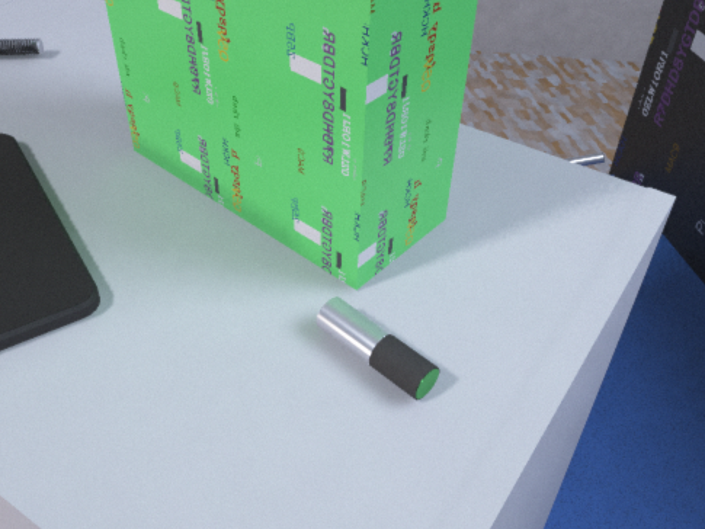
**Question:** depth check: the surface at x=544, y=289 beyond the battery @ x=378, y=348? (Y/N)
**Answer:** Y

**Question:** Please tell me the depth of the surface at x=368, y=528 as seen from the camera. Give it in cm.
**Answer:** 23.8

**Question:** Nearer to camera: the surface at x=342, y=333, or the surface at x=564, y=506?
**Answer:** surface at x=342, y=333

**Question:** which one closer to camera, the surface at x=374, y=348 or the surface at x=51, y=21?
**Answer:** surface at x=374, y=348

